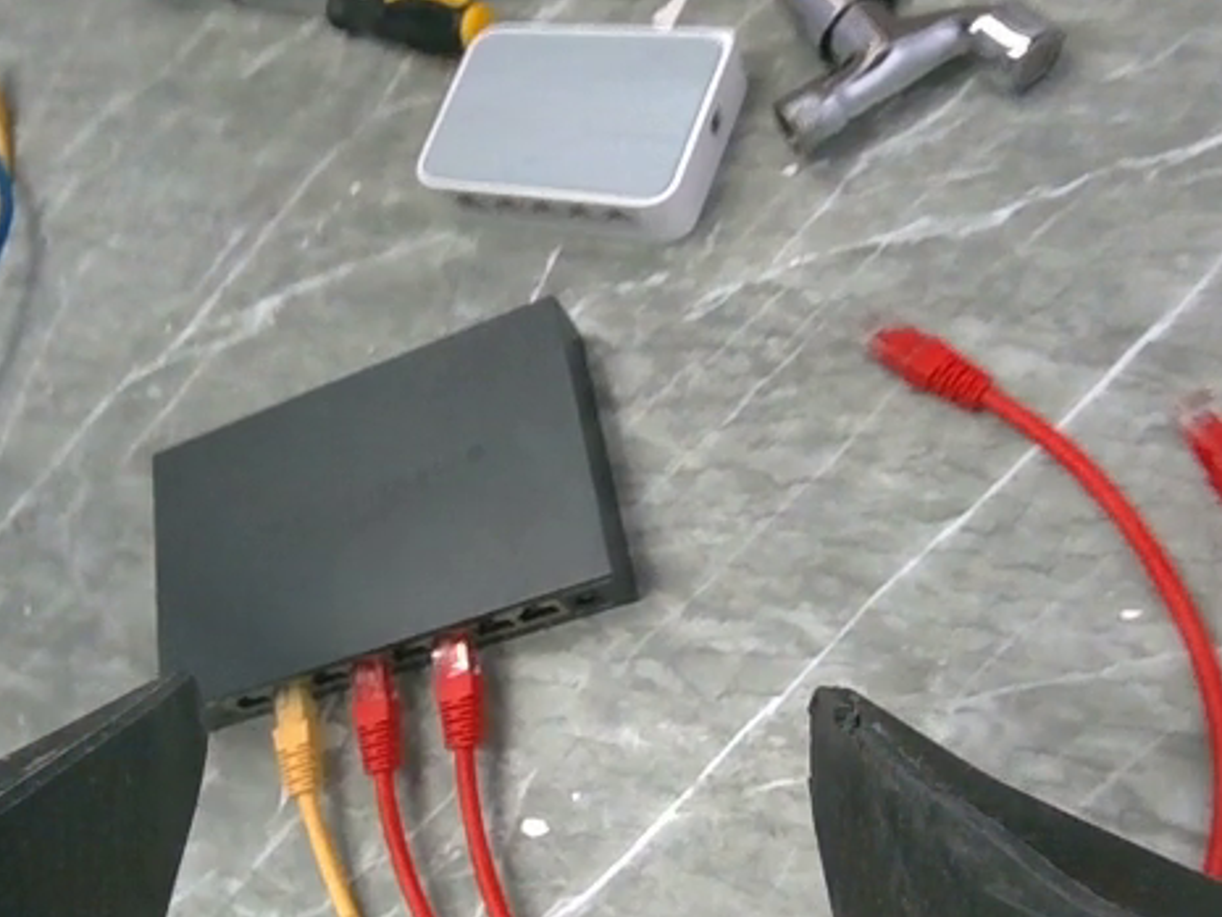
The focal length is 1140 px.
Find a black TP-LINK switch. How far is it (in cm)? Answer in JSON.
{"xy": [392, 516], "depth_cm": 35.9}
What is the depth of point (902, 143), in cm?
36.3
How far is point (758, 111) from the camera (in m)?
0.388
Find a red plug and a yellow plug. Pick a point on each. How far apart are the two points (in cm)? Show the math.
Red plug: at (453, 655), depth ≈ 34.3 cm
Yellow plug: at (293, 708), depth ≈ 36.0 cm
Gap across the image ≈ 5.5 cm
Depth gap = 36.0 − 34.3 = 1.7 cm
Distance = √(gap across the image² + depth gap²) = √(5.5² + 1.7²) = 5.8 cm
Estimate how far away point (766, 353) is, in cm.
35.7
